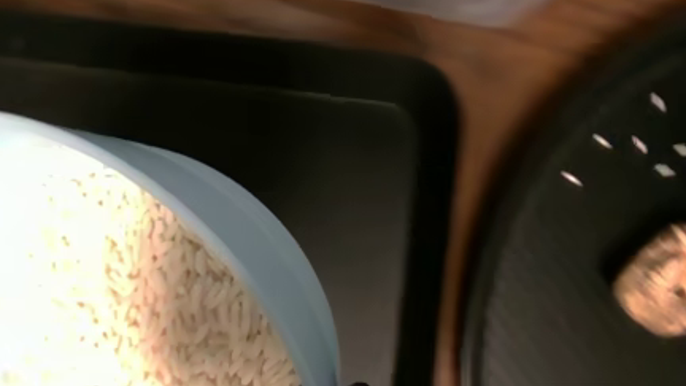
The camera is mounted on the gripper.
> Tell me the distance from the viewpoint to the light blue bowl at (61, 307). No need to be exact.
12 centimetres from the camera.
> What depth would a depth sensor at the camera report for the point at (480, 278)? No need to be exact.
It's roughly 24 centimetres from the lens.
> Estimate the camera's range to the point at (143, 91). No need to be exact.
24 centimetres, roughly.
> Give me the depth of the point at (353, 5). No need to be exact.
I'd estimate 25 centimetres.
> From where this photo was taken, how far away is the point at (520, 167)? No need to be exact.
Maybe 25 centimetres.
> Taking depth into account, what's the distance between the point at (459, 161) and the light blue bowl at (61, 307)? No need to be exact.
Roughly 18 centimetres.
